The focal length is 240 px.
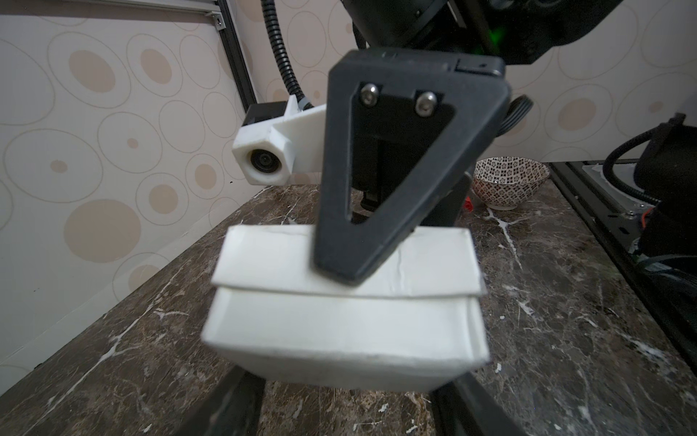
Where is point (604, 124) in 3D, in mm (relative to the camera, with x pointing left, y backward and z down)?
(-507, -478, -167)

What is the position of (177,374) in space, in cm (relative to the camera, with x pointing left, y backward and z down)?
(19.6, -28.5, 17.3)

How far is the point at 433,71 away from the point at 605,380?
289 mm

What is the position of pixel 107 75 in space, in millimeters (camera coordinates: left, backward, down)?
(409, -419, -226)

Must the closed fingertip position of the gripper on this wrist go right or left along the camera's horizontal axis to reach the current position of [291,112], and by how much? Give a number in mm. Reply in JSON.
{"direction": "left", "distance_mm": 35}

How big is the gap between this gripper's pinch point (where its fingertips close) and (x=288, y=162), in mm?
109

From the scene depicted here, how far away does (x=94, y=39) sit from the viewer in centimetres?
40.1

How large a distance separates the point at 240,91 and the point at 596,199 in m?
0.808

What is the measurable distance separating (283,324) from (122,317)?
474 mm

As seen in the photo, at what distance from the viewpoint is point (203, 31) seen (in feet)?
1.869

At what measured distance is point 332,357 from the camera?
61 millimetres

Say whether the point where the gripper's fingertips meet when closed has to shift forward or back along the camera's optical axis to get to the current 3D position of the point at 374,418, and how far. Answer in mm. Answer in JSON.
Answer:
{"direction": "forward", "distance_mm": 121}

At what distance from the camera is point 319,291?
0.068 meters

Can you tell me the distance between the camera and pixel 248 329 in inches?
2.59

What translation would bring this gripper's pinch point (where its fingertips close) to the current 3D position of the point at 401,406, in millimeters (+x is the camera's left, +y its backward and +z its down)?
(-50, -125, 110)

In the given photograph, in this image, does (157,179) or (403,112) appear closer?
(403,112)

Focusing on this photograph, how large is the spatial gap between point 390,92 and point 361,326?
75 mm

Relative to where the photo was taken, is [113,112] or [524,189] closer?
[524,189]

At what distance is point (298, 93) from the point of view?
17.1 centimetres

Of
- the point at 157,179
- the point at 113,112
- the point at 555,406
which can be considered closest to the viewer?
the point at 555,406

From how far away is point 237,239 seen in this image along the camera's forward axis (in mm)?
79

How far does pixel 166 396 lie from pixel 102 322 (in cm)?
21.9

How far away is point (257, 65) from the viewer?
65.0 centimetres

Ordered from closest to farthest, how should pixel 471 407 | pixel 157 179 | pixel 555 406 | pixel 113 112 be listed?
pixel 471 407, pixel 555 406, pixel 113 112, pixel 157 179

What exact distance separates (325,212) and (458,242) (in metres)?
0.040

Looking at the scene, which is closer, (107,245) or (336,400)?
(336,400)

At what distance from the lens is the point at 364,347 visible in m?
0.060
